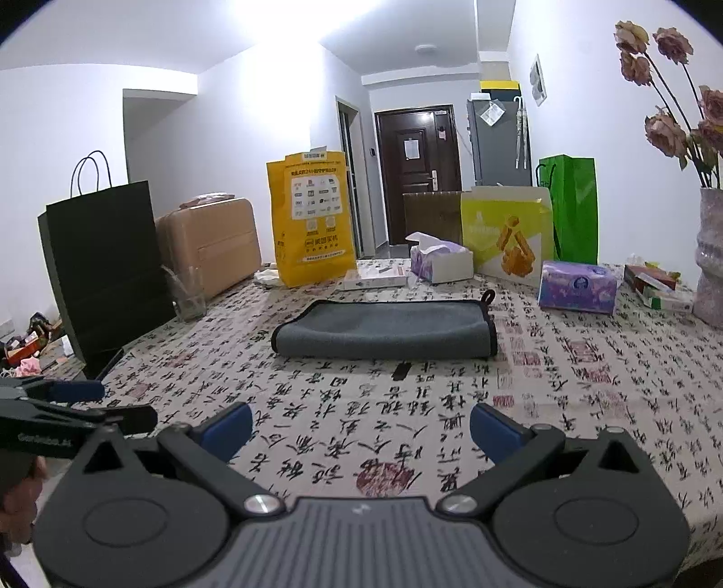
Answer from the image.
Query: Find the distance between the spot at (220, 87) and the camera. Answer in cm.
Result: 269.8
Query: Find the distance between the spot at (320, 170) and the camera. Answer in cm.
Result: 68.8
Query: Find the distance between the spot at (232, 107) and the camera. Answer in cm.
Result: 276.8
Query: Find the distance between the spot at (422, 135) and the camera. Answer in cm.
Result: 434.9
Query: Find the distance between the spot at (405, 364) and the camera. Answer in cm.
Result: 40.7
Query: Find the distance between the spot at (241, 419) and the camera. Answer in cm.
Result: 11.7
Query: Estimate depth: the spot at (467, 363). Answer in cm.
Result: 39.0
